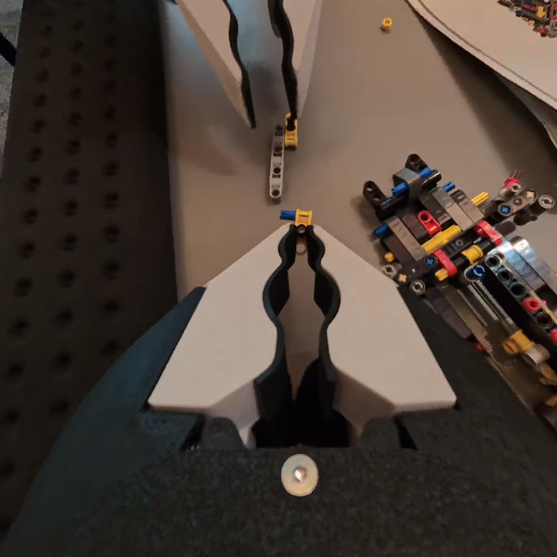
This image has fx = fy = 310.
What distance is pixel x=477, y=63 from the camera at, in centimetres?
About 20.3 cm from the camera.
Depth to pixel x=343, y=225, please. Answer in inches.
Roughly 7.4 in.
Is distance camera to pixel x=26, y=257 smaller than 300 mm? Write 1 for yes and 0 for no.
1
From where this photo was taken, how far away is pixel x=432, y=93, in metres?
Close to 0.202 m.
